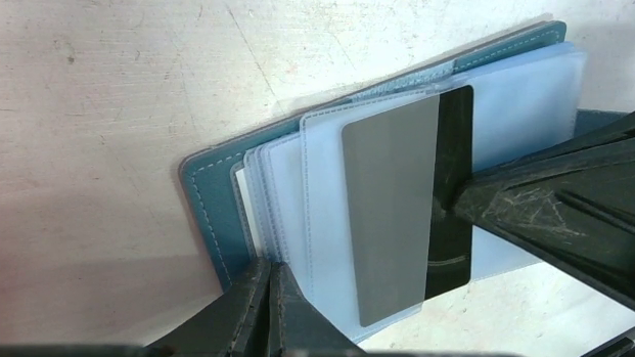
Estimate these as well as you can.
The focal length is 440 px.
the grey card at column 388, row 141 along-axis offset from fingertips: 1.3 inches
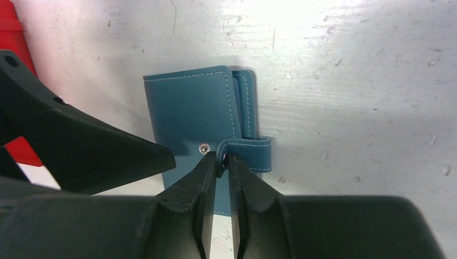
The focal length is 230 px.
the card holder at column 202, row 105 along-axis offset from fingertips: 1.0 inches
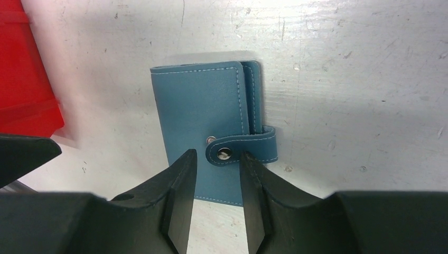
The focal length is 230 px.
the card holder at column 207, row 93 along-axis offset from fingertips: 1.1 inches
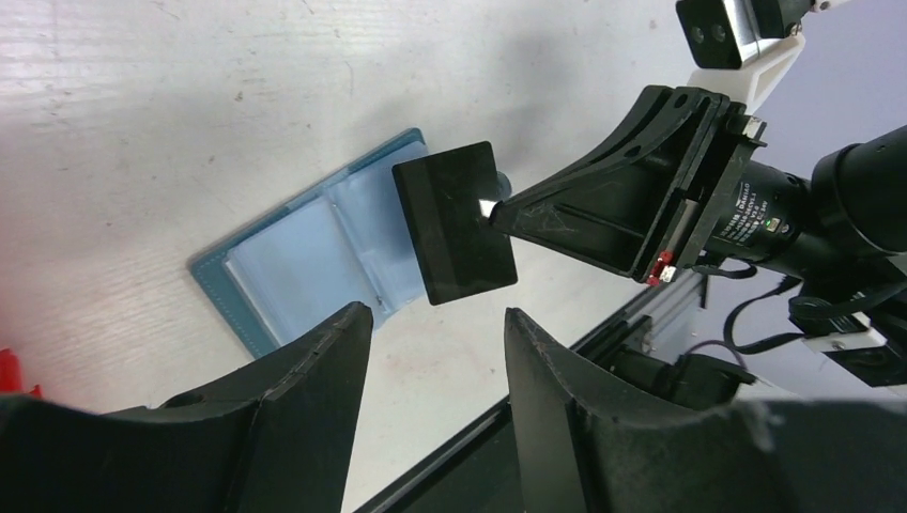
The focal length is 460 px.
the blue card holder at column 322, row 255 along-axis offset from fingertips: 3.6 inches
